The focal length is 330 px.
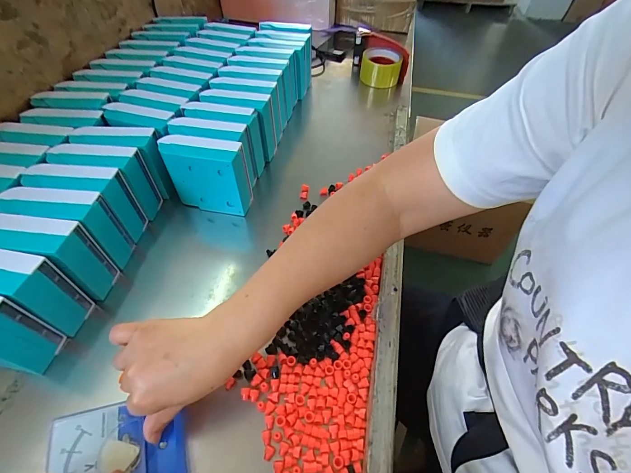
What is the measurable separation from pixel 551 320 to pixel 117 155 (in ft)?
1.64

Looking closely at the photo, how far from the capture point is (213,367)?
27.5 centimetres

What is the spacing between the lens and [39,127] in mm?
466

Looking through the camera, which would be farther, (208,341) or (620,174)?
(208,341)

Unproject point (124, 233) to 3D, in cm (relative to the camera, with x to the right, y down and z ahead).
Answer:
(-25.7, -0.5, 44.2)

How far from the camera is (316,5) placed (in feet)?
2.79

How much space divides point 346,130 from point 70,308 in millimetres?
515

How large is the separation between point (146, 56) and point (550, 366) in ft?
2.48

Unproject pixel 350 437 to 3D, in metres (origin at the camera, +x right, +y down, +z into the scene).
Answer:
(0.034, 0.195, 0.320)

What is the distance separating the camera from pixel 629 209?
0.17 meters

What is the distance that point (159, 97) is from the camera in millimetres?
530

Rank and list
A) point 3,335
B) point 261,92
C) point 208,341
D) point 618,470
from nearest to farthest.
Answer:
point 618,470
point 208,341
point 3,335
point 261,92

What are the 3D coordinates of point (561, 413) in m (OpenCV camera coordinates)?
(0.144, 0.104, 0.192)

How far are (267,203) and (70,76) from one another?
0.41m

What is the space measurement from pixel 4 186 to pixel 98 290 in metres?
0.16

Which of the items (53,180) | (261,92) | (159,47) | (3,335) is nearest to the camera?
(3,335)

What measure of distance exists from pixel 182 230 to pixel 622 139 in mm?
541

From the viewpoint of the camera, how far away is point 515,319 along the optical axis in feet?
0.81

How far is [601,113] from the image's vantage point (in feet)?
0.62

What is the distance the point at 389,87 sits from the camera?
2.403 feet

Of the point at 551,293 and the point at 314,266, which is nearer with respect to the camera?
the point at 551,293

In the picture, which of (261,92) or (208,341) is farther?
(261,92)

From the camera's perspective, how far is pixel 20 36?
1.603 ft
